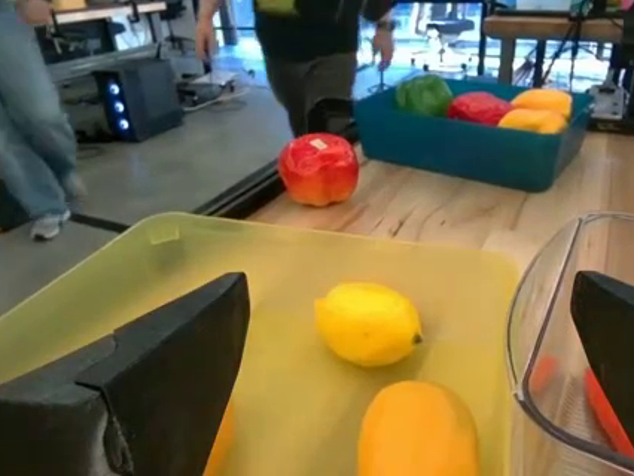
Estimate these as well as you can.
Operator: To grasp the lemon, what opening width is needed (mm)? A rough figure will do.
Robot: 62
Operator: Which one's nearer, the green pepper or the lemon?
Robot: lemon
